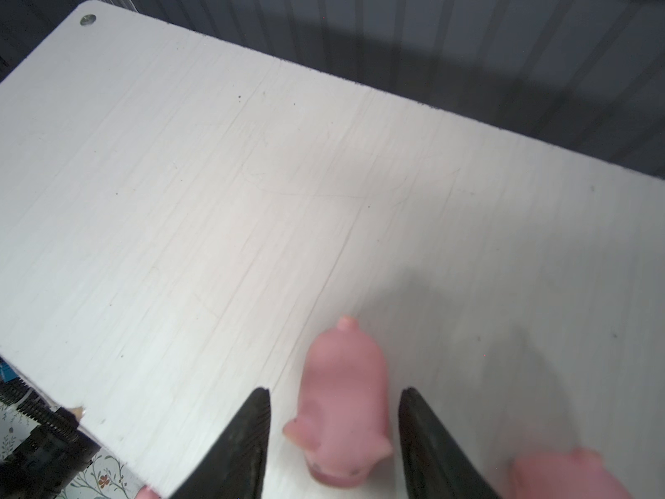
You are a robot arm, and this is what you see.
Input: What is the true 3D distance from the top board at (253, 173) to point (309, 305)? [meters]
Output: 0.072 meters
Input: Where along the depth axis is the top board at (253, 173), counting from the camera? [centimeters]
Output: 14.6 centimeters
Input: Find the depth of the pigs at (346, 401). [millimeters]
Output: 88 millimeters
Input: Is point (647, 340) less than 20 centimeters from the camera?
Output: Yes
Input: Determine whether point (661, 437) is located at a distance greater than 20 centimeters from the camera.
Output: No
